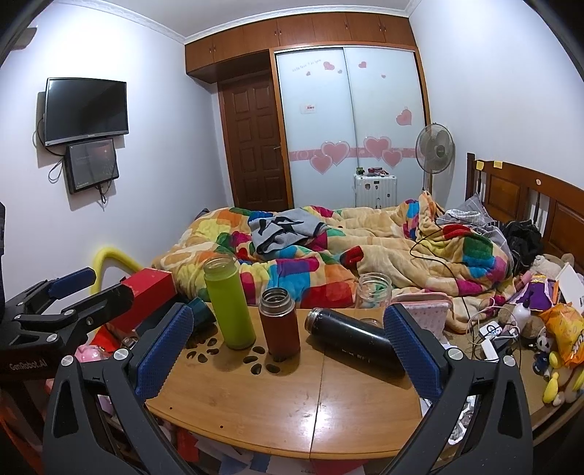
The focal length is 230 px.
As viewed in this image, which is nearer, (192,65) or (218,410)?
(218,410)

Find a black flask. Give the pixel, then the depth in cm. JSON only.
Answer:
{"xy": [352, 342], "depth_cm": 33.5}

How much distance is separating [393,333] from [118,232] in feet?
5.591

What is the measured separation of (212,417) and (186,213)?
7.057 ft

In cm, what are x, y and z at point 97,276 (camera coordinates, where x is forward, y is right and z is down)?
(103.0, -118.1, 21.2)

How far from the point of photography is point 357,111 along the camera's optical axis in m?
1.880

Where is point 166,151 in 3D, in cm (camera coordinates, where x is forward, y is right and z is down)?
(178.3, -112.1, -85.6)

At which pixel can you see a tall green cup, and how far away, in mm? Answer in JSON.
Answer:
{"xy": [228, 303], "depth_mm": 363}

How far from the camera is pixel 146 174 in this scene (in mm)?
1542

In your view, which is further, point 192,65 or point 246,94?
point 246,94

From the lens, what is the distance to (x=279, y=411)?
270 mm

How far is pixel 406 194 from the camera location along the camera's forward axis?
2.086m

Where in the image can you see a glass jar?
(372,291)

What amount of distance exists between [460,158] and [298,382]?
1.975 m

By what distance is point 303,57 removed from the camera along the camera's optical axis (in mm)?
1734

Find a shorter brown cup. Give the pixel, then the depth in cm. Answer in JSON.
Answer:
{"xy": [279, 322], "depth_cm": 33.9}

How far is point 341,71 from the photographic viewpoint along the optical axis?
68.07 inches

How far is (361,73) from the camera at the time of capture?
169.4cm

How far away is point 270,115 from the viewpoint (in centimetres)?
256.0

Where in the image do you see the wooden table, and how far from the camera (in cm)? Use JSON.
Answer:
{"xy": [329, 409], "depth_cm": 26.4}

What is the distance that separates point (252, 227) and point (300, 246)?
0.311 metres
